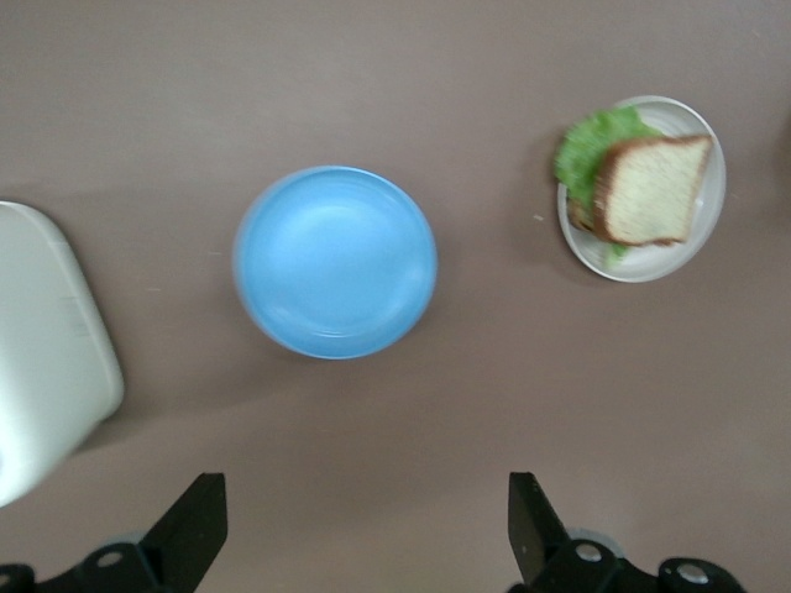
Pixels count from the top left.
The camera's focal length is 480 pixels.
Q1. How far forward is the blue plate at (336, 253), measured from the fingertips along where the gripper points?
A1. To be level with the blue plate at (336, 253), the gripper must still advance 348 millimeters.

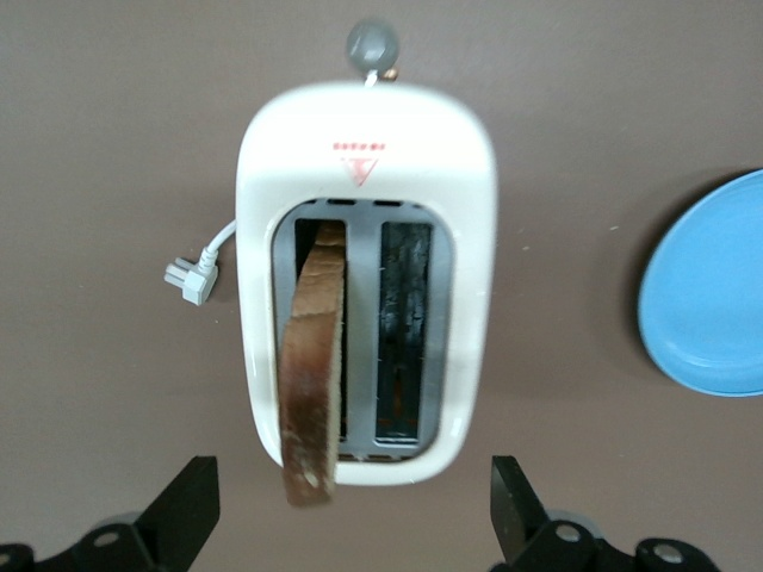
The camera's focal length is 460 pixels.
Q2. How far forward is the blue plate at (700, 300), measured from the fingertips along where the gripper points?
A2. To be level with the blue plate at (700, 300), the gripper must still advance 232 millimeters.

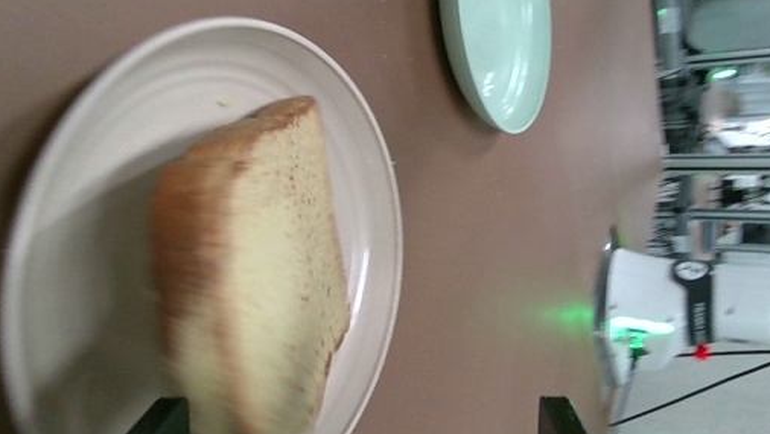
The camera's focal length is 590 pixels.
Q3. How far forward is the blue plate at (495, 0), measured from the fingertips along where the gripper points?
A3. To be level with the blue plate at (495, 0), the gripper must still advance 357 millimeters.

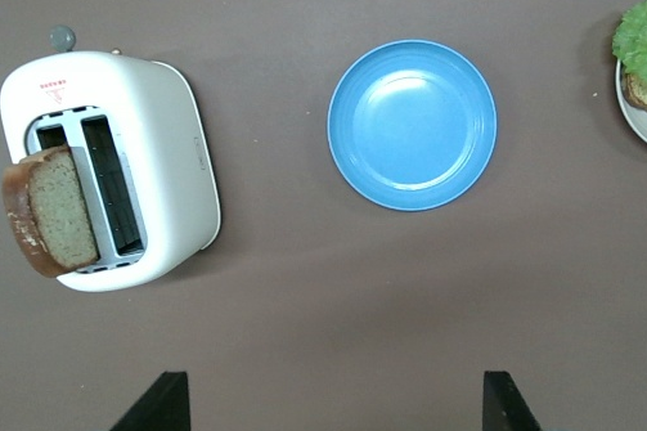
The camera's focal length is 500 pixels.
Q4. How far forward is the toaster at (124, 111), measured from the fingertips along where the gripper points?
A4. To be level with the toaster at (124, 111), the gripper must still advance 292 millimeters.

